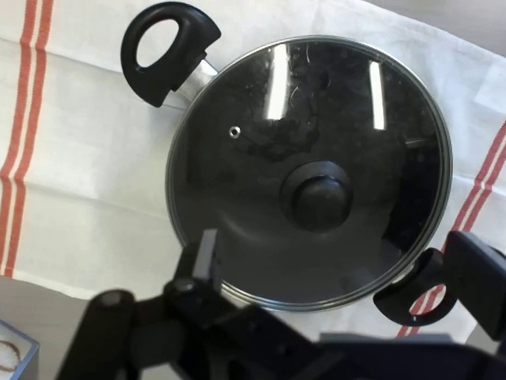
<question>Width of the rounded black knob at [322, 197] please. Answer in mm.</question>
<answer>roughly 52 millimetres</answer>
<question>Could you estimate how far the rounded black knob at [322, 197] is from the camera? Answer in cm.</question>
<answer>roughly 35.0 centimetres</answer>
